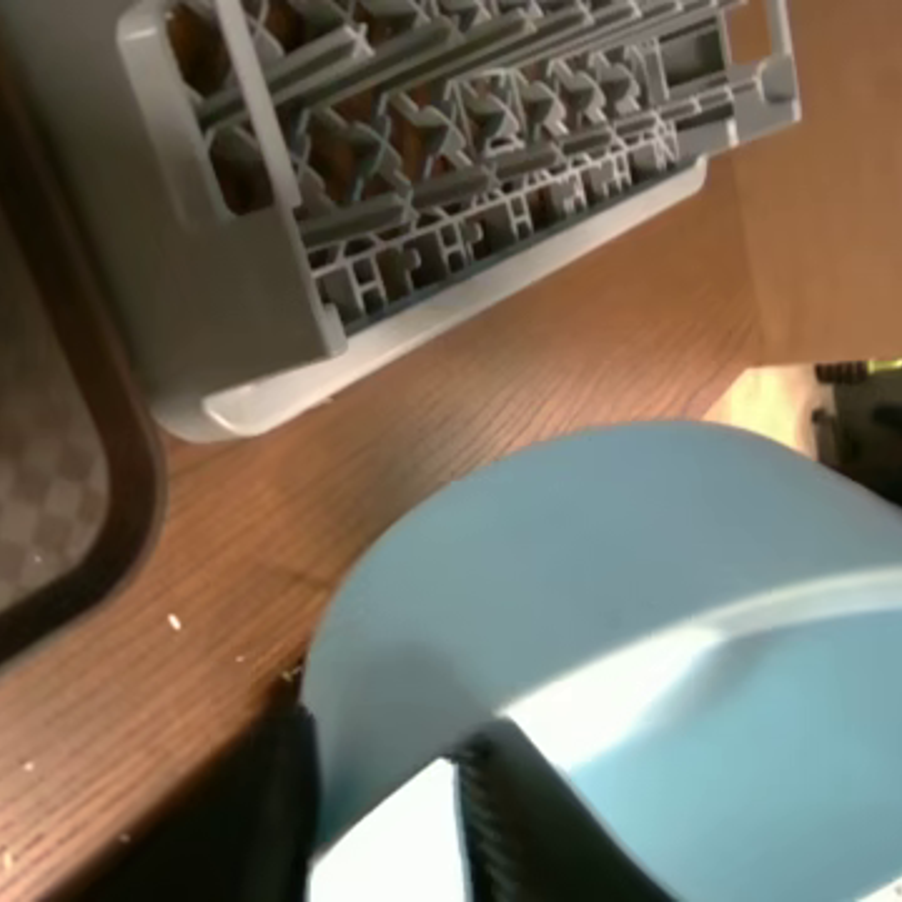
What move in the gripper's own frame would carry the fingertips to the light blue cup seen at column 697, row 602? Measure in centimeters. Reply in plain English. Head 3.4 cm to the right, 2.1 cm up and 0.2 cm back.
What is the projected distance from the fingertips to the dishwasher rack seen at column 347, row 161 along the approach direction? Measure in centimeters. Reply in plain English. 31.2 cm in the pointing direction.
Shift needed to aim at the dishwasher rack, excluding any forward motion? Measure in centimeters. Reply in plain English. 1.3 cm to the left and 2.9 cm up in the gripper's own frame.
